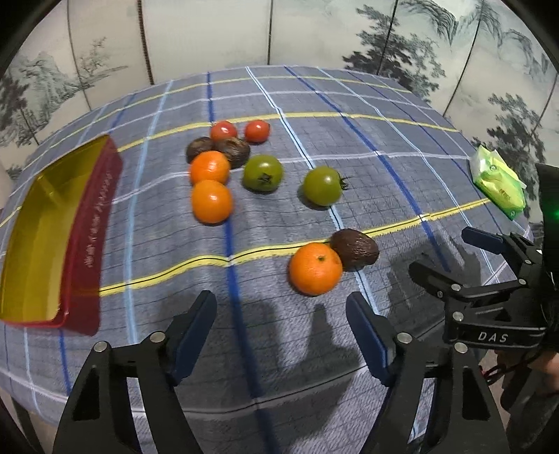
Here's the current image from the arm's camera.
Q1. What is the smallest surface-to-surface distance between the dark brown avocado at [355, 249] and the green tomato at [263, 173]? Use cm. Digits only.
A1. 7

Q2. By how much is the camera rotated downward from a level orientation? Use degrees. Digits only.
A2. 57

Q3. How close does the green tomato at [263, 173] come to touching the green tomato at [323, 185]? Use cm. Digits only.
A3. 2

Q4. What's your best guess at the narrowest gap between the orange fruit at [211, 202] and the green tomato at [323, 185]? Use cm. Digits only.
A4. 6

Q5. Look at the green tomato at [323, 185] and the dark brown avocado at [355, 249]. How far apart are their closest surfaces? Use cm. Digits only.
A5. 4

